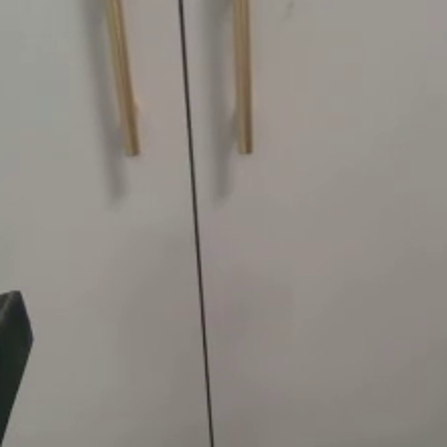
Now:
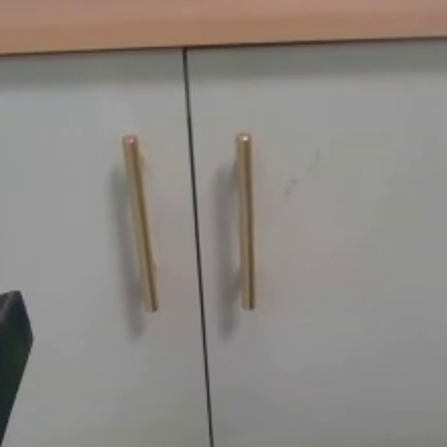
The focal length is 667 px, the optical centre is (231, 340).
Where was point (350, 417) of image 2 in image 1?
[360, 308]
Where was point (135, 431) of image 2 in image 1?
[118, 325]
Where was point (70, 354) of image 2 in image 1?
[42, 224]
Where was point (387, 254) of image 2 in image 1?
[403, 94]
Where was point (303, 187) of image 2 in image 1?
[308, 3]
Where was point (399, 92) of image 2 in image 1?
out of view
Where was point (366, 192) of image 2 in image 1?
[381, 9]
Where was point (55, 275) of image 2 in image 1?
[23, 119]
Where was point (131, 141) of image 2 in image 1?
out of view
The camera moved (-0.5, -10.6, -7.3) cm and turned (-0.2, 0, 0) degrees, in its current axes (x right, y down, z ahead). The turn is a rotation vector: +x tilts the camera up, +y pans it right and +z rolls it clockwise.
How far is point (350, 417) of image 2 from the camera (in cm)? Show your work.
Match in image 1: (360, 308)
Lens distortion: small
Without the rotation = (360, 308) rotated by (0.2, 0, 0) degrees = (360, 306)
Parallax in y = 306 − 417 = -111 px
Pixels from centre = 306 − 340 = -34 px
Depth = (focal length × move down − pixels from centre × move ahead) ÷ parallax = (667 × (-10.6) − (-34) × (-7.3)) ÷ (-111) = (-7070.2 − 248.2) ÷ (-111) = -7318.4 ÷ (-111) = 65.9 cm
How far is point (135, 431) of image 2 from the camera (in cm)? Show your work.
Match in image 1: (118, 325)
Lens distortion: small
Without the rotation = (118, 325) rotated by (0.2, 0, 0) degrees = (118, 323)
Parallax in y = 323 − 431 = -108 px
Pixels from centre = 323 − 340 = -17 px
Depth = (focal length × move down − pixels from centre × move ahead) ÷ parallax = (667 × (-10.6) − (-17) × (-7.3)) ÷ (-108) = (-7070.2 − 124.1) ÷ (-108) = -7194.3 ÷ (-108) = 66.6 cm
